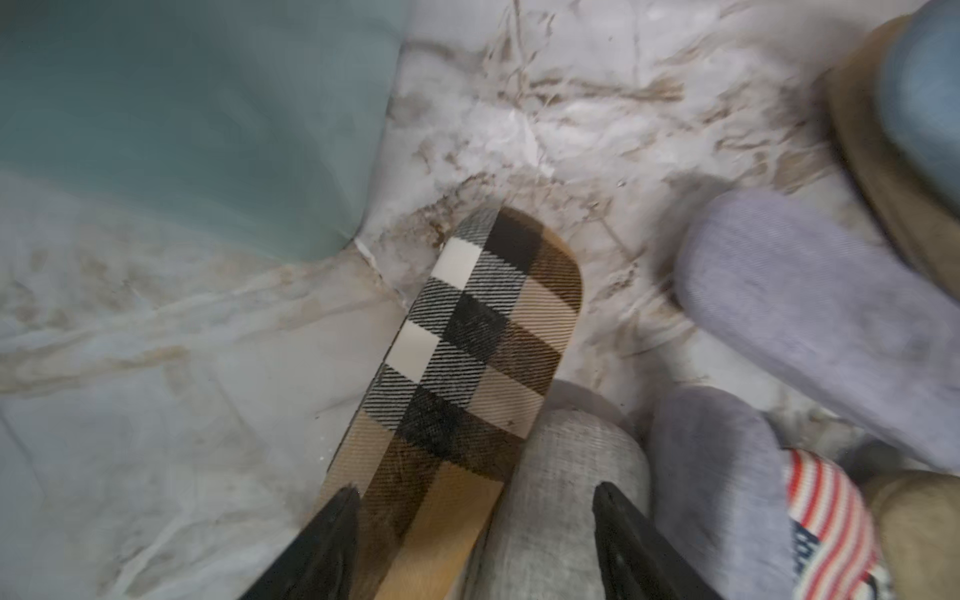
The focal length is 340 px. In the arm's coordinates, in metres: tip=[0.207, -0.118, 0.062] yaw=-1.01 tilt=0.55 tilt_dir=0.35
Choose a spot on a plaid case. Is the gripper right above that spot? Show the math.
Plaid case: at (428, 453)
Where the gripper would land: (466, 472)
Gap right in the image ≈ -0.013 m
Gap up in the image ≈ 0.007 m
Image right, in the arm's axes = (cos(yaw), sin(yaw)) = (cos(-1.01), sin(-1.01)) = (0.532, -0.847)
Image up, in the arm's axes = (-sin(yaw), cos(yaw)) = (0.847, 0.532)
Move = gap right · image right + gap up · image up = -0.013 · (0.532, -0.847) + 0.007 · (0.847, 0.532) = (-0.001, 0.015) m
Goal = tip + move = (0.207, -0.118) + (-0.001, 0.015) = (0.206, -0.103) m
Distance to move = √((-0.001)² + 0.015²) = 0.015 m
Lined up (within 0.02 m)? 0.015 < 0.02, so yes
